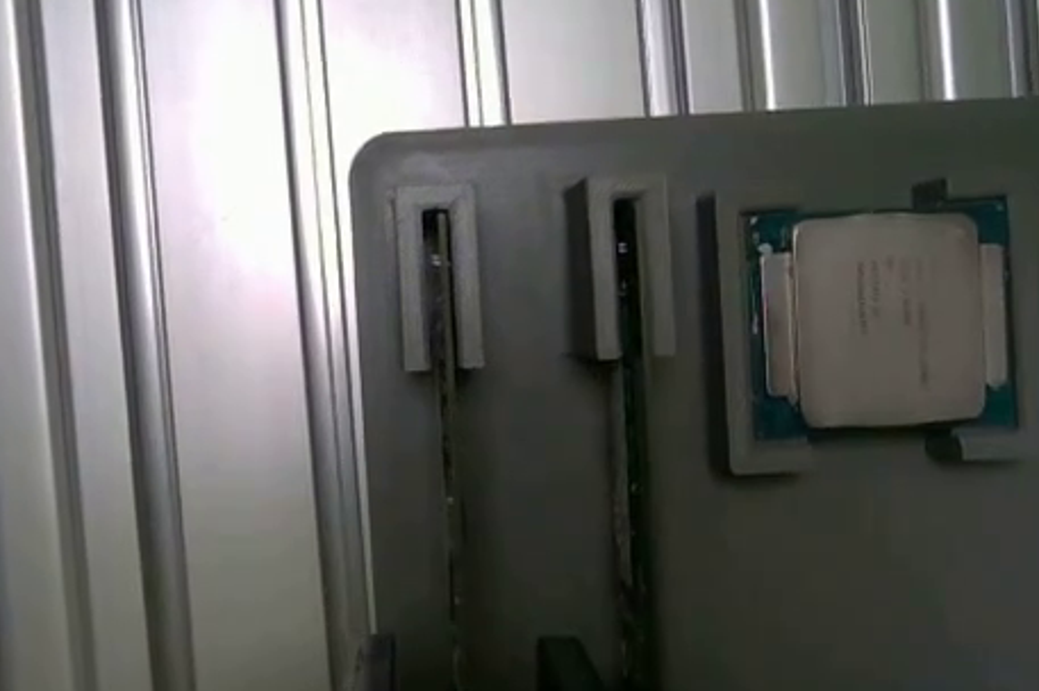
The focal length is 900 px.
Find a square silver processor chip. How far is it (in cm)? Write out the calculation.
Pixel: (887, 282)
Endpoints: (885, 214), (892, 425)
Size in the image = √((892 − 885)² + (425 − 214)²) = 211 px
Real size ≈ 4.2 cm
Depth = focal length × real size ÷ size in the image = 900 × 4.2 ÷ 211 = 17.9 cm
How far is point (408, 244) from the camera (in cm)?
16.7
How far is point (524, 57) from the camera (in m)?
0.198
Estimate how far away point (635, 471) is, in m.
0.186
